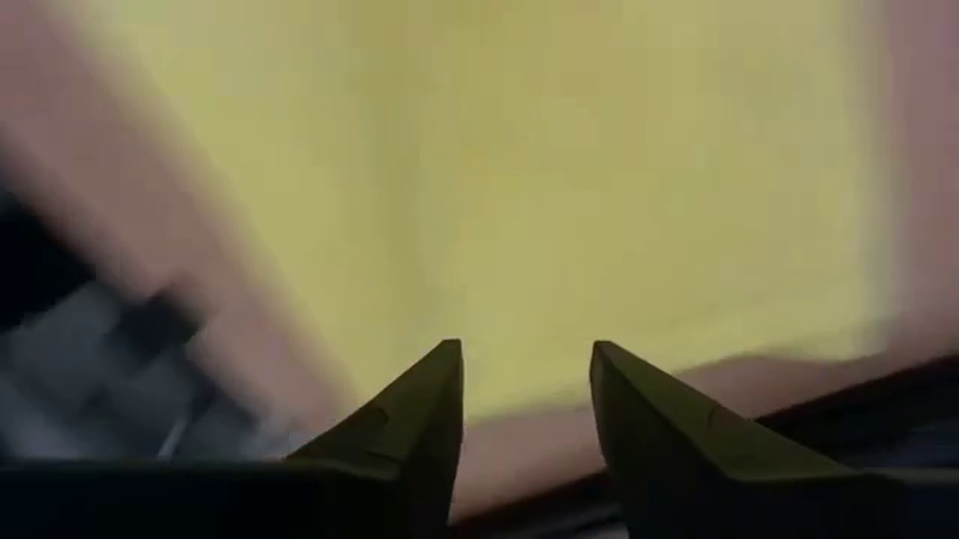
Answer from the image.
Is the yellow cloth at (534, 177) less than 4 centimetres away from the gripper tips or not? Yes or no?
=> no
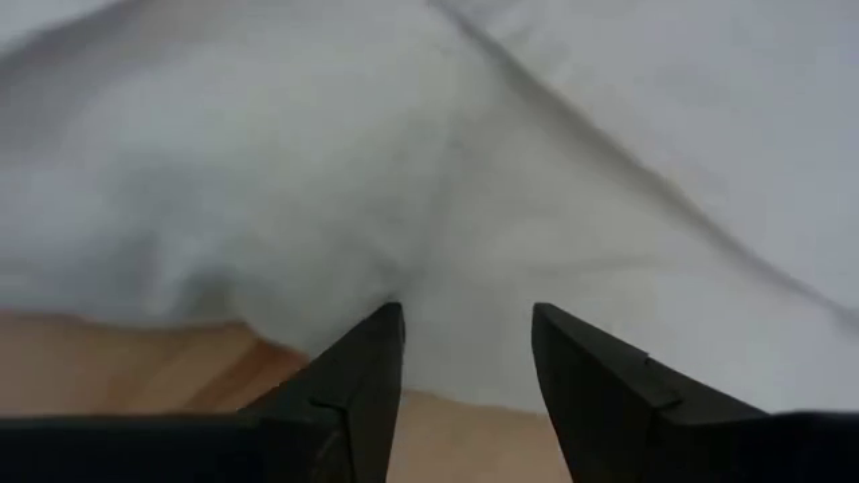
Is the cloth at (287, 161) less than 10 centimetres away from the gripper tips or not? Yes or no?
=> yes
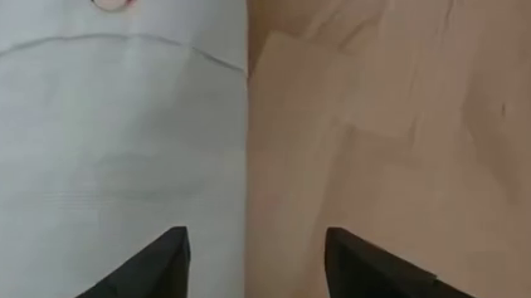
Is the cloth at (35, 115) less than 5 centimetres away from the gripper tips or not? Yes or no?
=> no
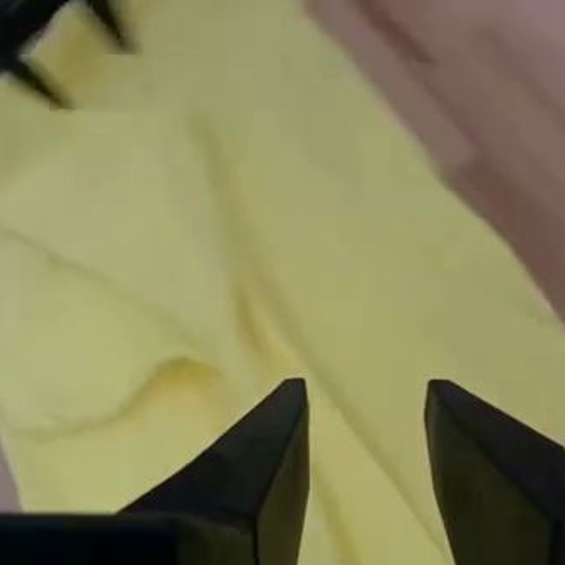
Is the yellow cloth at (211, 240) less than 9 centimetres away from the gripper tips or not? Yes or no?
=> no
